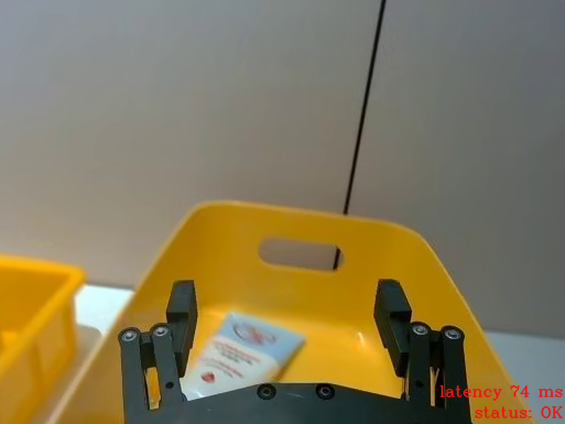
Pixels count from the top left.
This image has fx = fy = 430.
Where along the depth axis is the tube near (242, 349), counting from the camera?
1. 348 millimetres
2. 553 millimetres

1

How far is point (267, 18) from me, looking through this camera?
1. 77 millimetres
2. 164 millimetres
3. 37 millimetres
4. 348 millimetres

4

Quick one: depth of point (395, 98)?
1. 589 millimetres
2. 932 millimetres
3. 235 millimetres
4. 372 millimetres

4

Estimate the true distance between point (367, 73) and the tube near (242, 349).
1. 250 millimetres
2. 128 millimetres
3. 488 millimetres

1

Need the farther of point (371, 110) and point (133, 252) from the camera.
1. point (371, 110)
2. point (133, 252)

2

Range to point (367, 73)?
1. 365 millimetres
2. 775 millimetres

1

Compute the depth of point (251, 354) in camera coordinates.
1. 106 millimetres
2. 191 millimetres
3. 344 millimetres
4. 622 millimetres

3

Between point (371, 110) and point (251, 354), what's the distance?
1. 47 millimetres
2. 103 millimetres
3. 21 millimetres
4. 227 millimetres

4

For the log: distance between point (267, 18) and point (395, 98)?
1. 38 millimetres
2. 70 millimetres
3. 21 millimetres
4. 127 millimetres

4

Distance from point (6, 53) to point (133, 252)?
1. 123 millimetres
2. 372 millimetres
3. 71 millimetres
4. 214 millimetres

4

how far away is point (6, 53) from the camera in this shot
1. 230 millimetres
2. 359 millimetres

2

